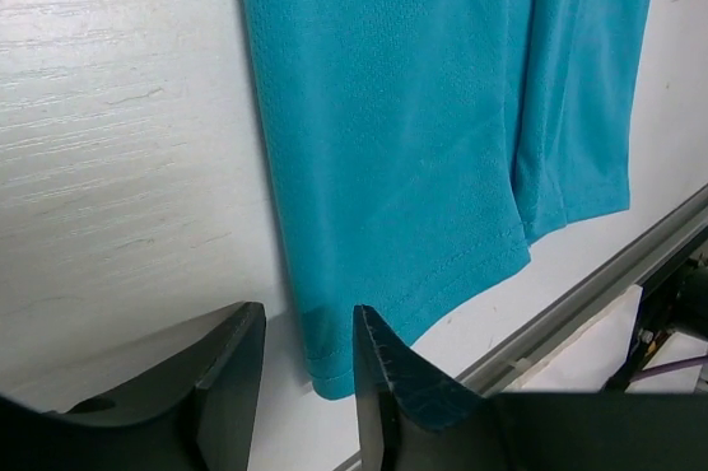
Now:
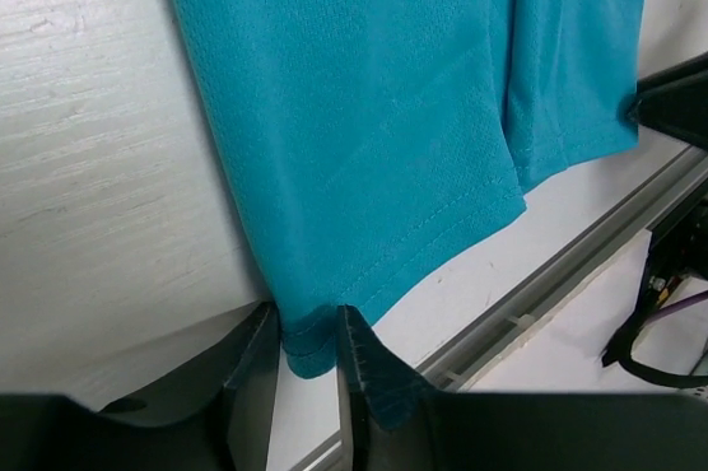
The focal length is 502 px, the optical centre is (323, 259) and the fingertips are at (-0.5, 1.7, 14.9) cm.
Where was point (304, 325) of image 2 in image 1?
[330, 349]
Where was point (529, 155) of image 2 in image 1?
[534, 213]
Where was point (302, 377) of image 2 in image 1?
[327, 398]
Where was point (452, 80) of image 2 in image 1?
[471, 145]
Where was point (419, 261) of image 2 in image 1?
[437, 303]
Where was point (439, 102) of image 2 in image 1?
[460, 164]
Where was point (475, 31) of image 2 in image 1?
[492, 104]
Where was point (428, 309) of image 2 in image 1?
[437, 348]
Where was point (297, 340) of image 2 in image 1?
[323, 364]
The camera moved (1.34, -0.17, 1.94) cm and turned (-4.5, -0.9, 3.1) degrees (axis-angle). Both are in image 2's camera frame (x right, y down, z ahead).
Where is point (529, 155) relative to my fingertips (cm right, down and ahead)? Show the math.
In image 1: (534, 213)
Lens distortion: small
Without the rotation = (534, 213) rotated by (4.5, 0.9, -3.1) degrees = (542, 161)
Disparity in x = 542 − 529 = 13 px
Pixels from centre = 542 − 323 = 219 px
Depth = (focal length × move right − pixels from centre × move ahead) ÷ disparity = (502 × 1.34 − 219 × 1.94) ÷ 13 = (672.68 − 424.86) ÷ 13 = 247.82 ÷ 13 = 19.1 cm
Right of the camera = (x − centre x) × depth ÷ focal length = (529 − 323) × 19.1 ÷ 502 = 7.8 cm
Down from the camera = (y − centre y) × depth ÷ focal length = (155 − 259) × 19.1 ÷ 502 = -4.0 cm
Offset = (right, down, depth) − fingertips = (7.8, -4.0, 19.1) − (-0.5, 1.7, 14.9) = (8.3, -5.7, 4.2) cm
Is that point where the fingertips would close? no
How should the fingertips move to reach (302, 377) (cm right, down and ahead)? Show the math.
In image 1: (327, 398)
Lens distortion: small
Without the rotation = (327, 398) rotated by (4.5, 0.9, -3.1) degrees = (341, 356)
Disparity in x = 341 − 302 = 39 px
Pixels from centre = 341 − 323 = 18 px
Depth = (focal length × move right − pixels from centre × move ahead) ÷ disparity = (502 × 1.34 − 18 × 1.94) ÷ 39 = (672.68 − 34.92) ÷ 39 = 637.76 ÷ 39 = 16.4 cm
Right of the camera = (x − centre x) × depth ÷ focal length = (302 − 323) × 16.4 ÷ 502 = -0.7 cm
Down from the camera = (y − centre y) × depth ÷ focal length = (377 − 259) × 16.4 ÷ 502 = 3.9 cm
Offset = (right, down, depth) − fingertips = (-0.7, 3.9, 16.4) − (-0.5, 1.7, 14.9) = (-0.2, 2.2, 1.5) cm
Is that point where the fingertips would close? no
